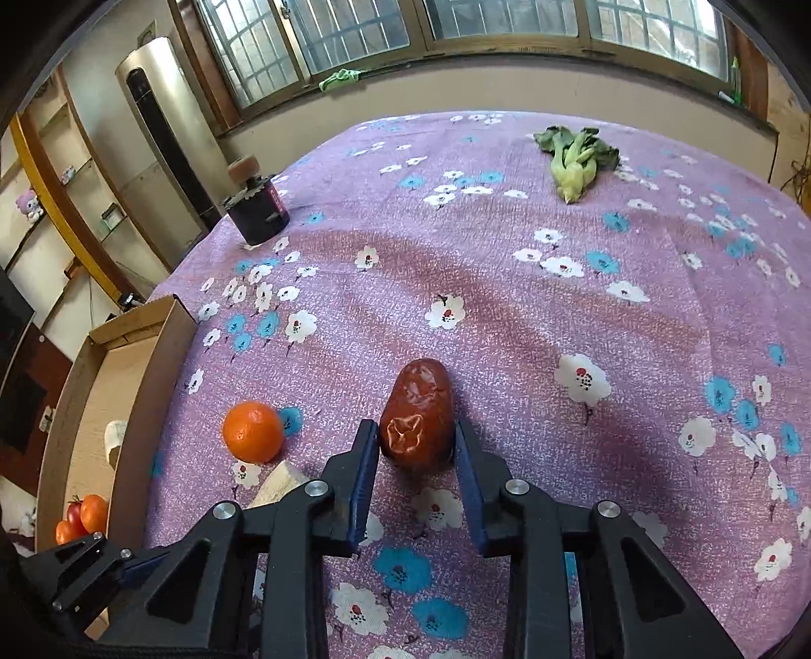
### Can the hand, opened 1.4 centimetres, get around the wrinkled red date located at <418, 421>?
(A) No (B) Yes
A

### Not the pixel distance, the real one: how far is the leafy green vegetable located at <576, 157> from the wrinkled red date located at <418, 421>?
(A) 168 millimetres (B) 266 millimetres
B

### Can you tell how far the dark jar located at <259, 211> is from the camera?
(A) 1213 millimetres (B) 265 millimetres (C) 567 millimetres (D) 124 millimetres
B

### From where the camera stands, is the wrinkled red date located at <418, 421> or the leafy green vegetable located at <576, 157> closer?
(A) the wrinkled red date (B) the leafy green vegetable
A

